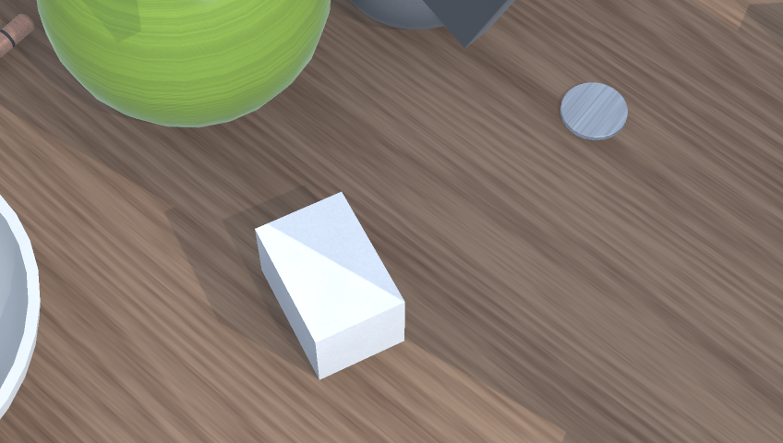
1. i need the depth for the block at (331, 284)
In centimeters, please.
roughly 38 centimeters
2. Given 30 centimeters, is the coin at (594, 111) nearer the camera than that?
no
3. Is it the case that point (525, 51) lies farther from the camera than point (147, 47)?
yes
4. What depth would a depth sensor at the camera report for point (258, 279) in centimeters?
roughly 41 centimeters
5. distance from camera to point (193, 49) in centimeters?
roughly 38 centimeters
